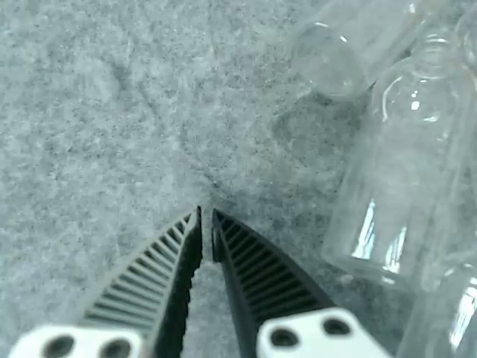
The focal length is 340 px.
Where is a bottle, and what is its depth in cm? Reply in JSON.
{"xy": [391, 219], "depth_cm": 14.0}
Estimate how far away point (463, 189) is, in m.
0.144
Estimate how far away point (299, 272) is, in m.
0.096
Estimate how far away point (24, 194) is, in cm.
15.0
